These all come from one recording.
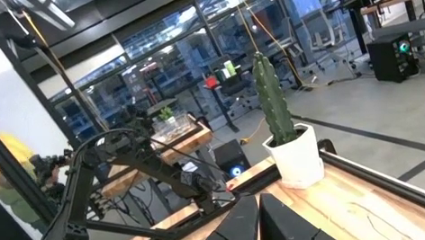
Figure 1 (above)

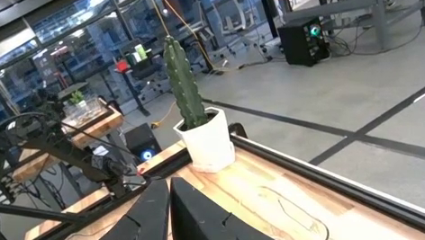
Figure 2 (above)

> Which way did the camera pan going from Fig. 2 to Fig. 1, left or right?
left
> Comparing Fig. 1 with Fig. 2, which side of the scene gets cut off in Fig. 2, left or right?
left
